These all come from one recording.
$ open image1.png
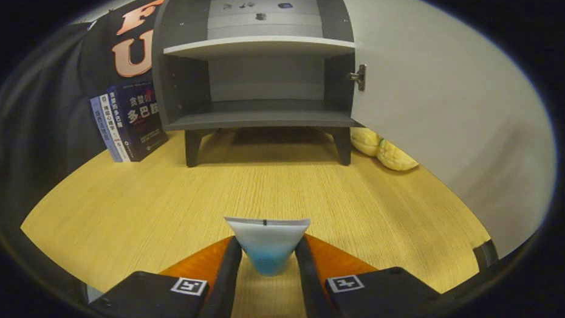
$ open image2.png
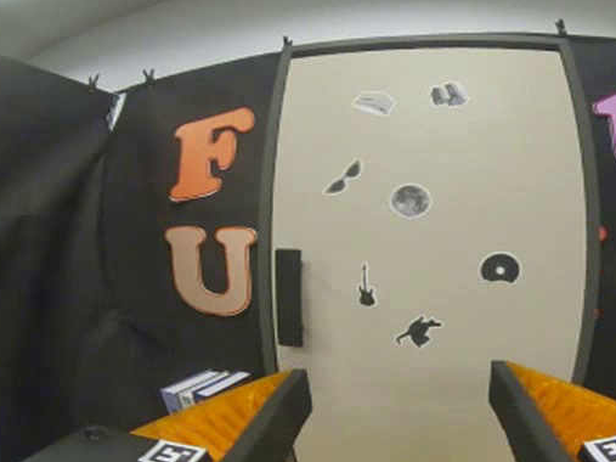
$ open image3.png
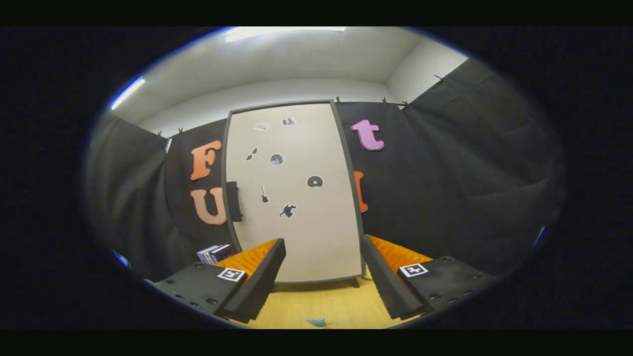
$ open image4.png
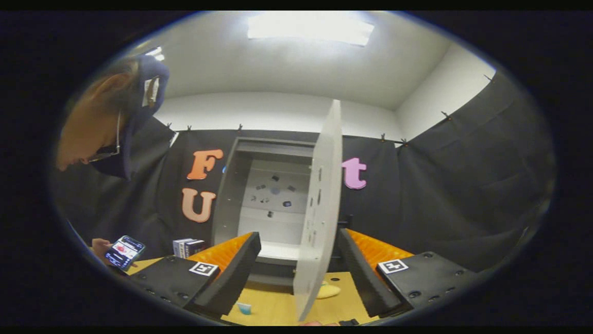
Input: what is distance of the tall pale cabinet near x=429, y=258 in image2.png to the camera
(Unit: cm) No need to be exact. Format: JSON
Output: {"value_cm": 42}
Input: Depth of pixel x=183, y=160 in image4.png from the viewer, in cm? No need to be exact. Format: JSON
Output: {"value_cm": 114}
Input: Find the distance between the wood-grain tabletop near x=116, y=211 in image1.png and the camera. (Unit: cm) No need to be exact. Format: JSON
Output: {"value_cm": 25}
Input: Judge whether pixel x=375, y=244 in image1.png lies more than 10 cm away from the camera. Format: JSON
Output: {"value": true}
